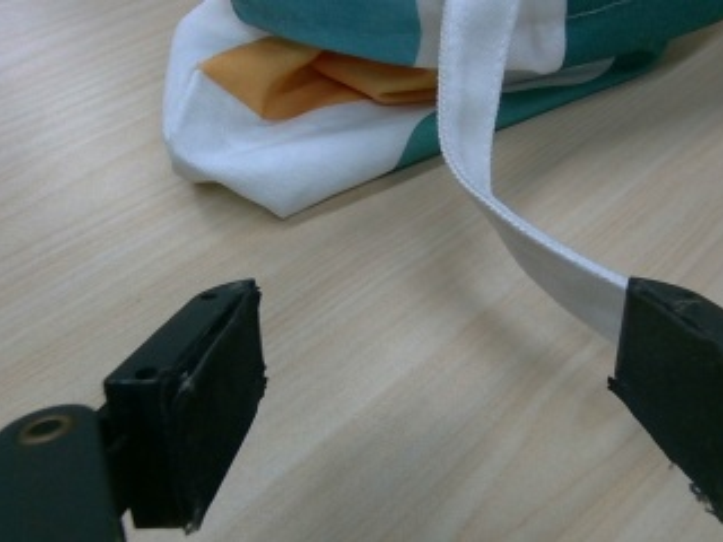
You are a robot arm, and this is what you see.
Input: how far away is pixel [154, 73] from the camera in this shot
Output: Depth: 237 millimetres.
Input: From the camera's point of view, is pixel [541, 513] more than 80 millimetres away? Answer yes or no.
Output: yes
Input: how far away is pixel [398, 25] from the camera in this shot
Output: The camera is 165 millimetres from pixel [398, 25].
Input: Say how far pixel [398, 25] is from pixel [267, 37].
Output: It's about 65 millimetres.
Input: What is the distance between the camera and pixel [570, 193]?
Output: About 182 millimetres from the camera.
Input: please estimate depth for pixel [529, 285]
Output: Roughly 158 millimetres.
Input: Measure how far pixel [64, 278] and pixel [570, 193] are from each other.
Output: Roughly 182 millimetres in a straight line.
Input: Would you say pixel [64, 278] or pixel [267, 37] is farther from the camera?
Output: It's pixel [267, 37].
